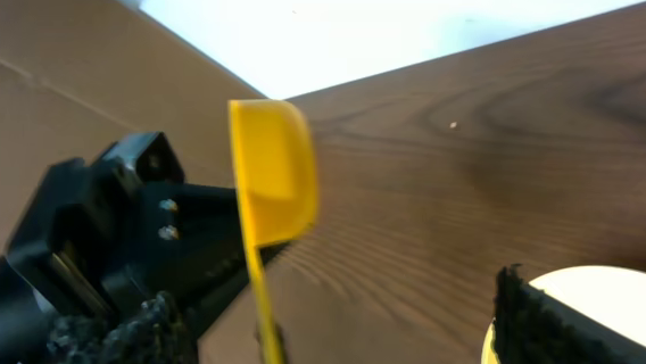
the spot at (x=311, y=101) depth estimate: 30 in
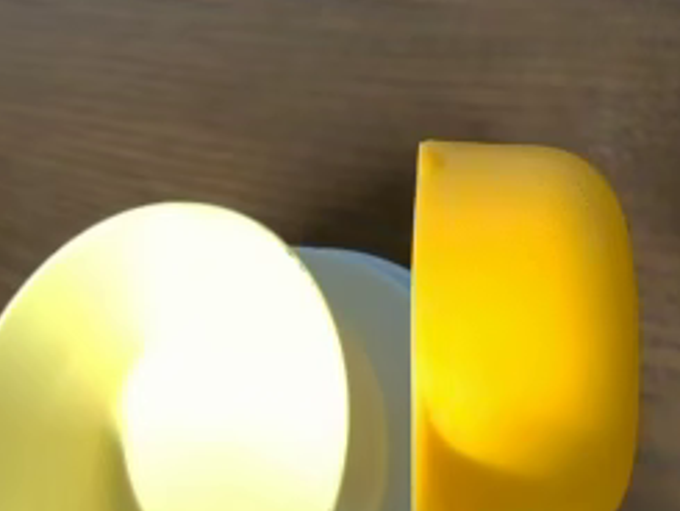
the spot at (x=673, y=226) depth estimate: 10 in
